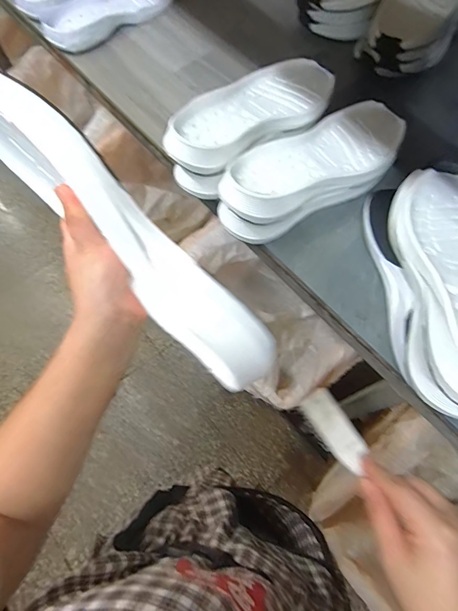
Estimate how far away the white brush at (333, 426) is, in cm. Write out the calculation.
Edges: (308, 395), (363, 473)
Physical span across the line of sight: about 8.6 cm
Span in the image = sqrt((363 - 308)^2 + (473 - 395)^2) = 95 px
Focal length: about 370 px
Depth = focal length * physical span / span in the image = 370 * 8.6 / 95 = 33.5 cm
